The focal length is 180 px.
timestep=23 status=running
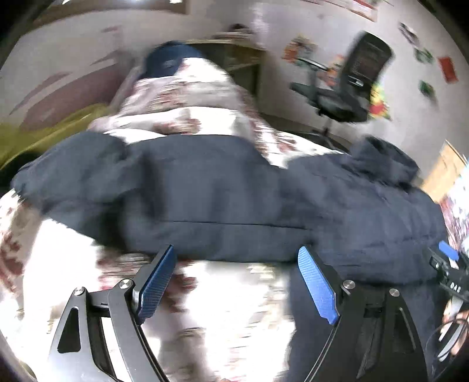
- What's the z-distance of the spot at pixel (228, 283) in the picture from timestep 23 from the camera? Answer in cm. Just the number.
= 19.1
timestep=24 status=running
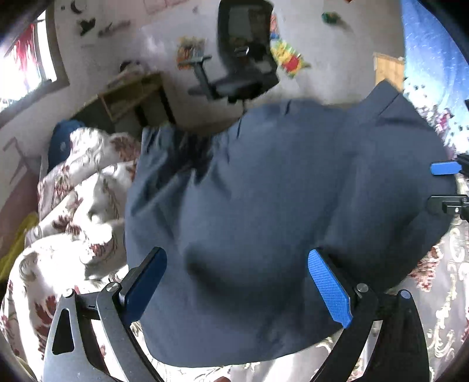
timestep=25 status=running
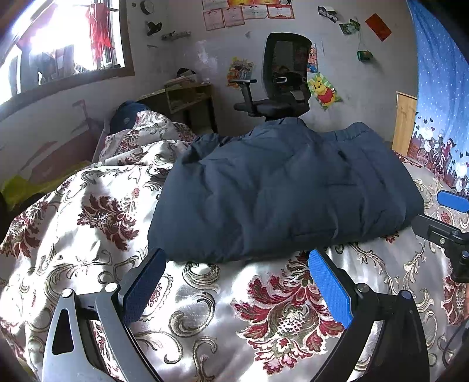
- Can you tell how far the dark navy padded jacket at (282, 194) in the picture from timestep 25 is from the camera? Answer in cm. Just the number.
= 22.0
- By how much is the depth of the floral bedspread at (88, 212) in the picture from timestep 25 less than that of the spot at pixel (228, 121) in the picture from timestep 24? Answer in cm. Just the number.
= 140.8
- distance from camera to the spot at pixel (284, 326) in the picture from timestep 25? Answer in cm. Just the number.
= 17.5
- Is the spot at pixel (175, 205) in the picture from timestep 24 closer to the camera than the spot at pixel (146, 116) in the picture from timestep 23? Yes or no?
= yes
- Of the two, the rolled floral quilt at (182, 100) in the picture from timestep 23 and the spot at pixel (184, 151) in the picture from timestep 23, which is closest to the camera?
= spot at pixel (184, 151) in the picture from timestep 23
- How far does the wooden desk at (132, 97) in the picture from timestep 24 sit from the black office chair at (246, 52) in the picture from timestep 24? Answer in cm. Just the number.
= 68.9
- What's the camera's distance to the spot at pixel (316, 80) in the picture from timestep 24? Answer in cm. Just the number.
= 146.2
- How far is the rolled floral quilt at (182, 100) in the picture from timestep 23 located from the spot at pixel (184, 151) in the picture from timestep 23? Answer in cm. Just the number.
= 26.3
